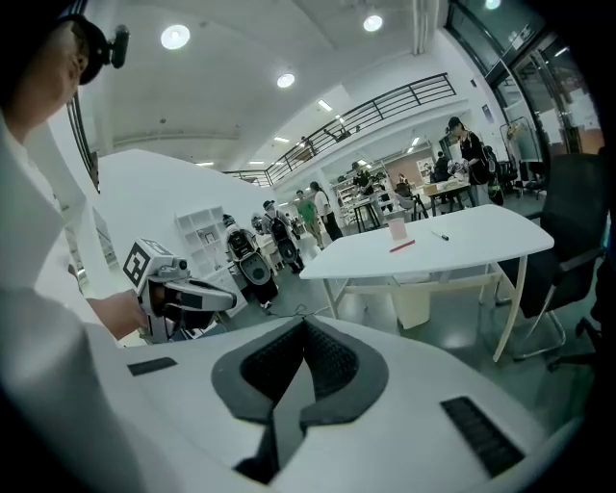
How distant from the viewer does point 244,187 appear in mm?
3552

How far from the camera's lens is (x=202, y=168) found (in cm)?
257.3

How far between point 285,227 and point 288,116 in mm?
5294

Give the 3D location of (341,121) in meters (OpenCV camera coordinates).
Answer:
(1.232, -4.224, 4.121)

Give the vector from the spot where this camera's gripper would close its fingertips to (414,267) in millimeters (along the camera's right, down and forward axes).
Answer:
(400, 33, 346)

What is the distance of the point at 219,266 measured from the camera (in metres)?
2.52

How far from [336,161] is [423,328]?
207.74 inches

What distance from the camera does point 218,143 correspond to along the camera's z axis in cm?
530.3

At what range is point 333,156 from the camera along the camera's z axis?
4.50 meters

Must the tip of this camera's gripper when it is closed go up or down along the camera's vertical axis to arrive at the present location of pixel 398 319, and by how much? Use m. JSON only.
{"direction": "down", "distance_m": 0.525}

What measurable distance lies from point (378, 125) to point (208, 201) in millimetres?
4993

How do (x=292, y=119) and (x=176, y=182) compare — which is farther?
(x=292, y=119)

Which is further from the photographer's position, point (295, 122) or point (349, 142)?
point (295, 122)

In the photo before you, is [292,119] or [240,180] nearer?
[240,180]

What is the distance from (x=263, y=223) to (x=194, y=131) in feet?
18.01

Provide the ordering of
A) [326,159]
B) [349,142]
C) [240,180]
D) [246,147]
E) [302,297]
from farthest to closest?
1. [246,147]
2. [326,159]
3. [349,142]
4. [240,180]
5. [302,297]

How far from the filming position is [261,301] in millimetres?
2060

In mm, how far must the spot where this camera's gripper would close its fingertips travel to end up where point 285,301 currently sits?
2148

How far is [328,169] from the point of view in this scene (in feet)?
17.63

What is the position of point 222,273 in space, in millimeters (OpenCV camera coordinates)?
(-1359, 502, 2177)

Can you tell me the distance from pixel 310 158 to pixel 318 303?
16.920ft

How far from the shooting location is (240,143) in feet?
19.09

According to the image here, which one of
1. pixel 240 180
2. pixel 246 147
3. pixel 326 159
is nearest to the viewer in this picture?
pixel 240 180

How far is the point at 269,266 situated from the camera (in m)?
3.18

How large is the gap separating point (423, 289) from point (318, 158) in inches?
202.75

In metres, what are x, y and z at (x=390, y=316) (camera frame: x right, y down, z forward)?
(0.740, 0.640, 1.093)

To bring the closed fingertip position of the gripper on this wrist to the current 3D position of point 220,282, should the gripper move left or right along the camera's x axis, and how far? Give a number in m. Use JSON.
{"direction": "left", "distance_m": 1.351}
